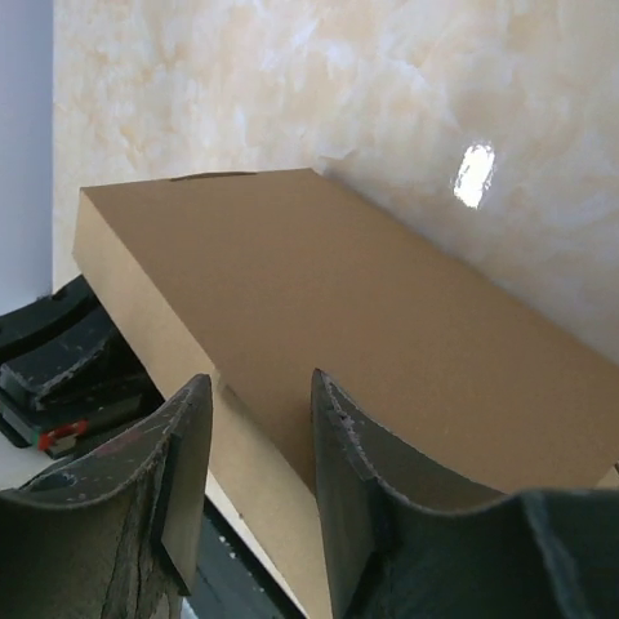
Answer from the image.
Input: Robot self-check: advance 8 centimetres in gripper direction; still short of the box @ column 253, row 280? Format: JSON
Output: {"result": false}
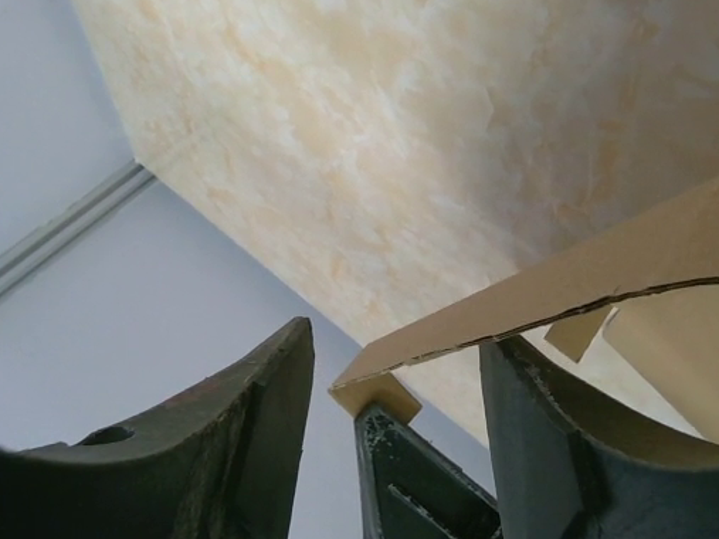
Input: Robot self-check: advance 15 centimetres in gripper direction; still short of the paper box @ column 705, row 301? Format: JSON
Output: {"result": false}
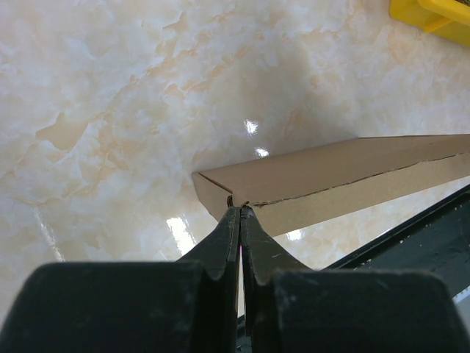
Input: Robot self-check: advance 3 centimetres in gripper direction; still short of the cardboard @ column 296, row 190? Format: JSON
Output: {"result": false}
